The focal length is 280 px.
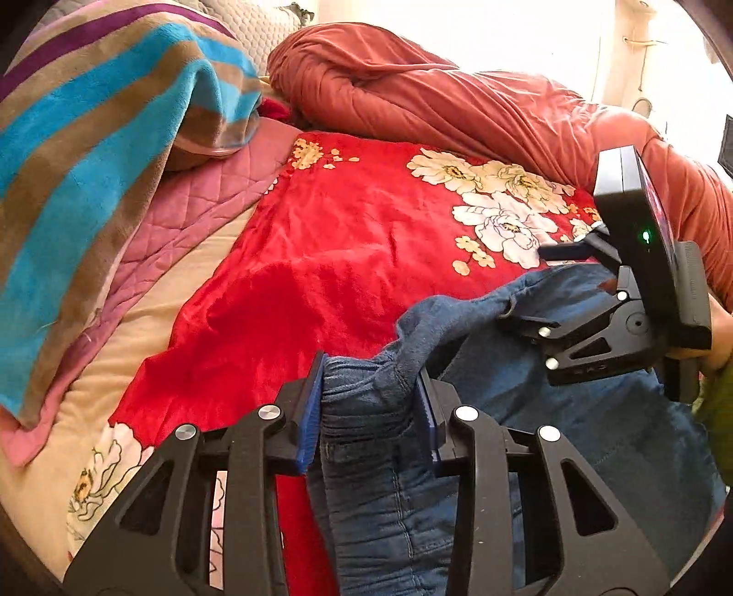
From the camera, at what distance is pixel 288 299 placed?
0.625 feet

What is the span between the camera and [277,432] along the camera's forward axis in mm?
71

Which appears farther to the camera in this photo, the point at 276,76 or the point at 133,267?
the point at 276,76

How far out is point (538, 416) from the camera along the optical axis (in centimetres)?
13.9

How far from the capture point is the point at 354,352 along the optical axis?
18.2 cm

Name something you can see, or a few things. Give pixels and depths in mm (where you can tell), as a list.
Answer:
- pink quilt [202, 202]: 291 mm
- red floral blanket [348, 257]: 224 mm
- bed [151, 321]: 189 mm
- striped teal-and-brown blanket [92, 151]
- bunched rust-orange comforter [435, 96]: 451 mm

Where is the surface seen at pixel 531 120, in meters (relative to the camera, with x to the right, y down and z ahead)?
(0.342, -0.357, 0.429)

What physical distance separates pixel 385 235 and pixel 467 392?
17.6 cm

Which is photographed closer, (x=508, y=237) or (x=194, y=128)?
(x=194, y=128)

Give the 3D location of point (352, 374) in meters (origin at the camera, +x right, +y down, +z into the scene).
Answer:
(-0.006, 0.036, 0.124)

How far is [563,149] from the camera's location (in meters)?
0.42

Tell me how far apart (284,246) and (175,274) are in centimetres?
12.4

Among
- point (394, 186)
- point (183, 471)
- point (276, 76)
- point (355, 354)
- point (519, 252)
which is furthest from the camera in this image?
point (276, 76)

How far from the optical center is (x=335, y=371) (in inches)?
4.90

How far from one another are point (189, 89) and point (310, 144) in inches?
10.62

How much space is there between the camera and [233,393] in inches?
6.01

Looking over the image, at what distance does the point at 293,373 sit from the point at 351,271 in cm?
9.1

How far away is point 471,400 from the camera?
5.45 inches
